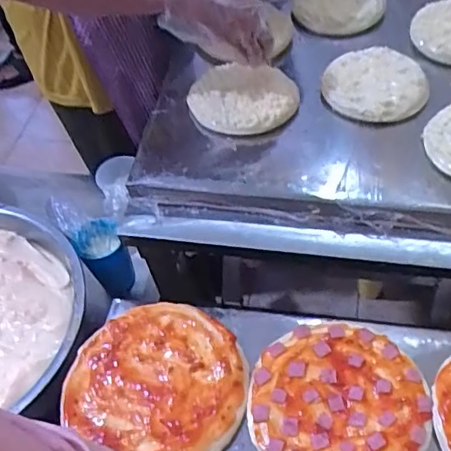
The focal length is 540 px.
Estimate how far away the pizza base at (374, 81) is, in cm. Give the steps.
Edge pixels: (320, 85), (429, 85)
True size ≈ 15.4 cm
Size in the image = 429 - 320 = 109 px
Distance from the camera = focal length × true size / size in the image = 540 × 15.4 / 109 = 76.3 cm
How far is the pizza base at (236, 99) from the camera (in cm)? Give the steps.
Edge pixels: (186, 98), (299, 106)
True size ≈ 15.8 cm
Size in the image = √((299 - 186)² + (106 - 98)²) = 113 px
Distance from the camera = focal length × true size / size in the image = 540 × 15.8 / 113 = 75.5 cm
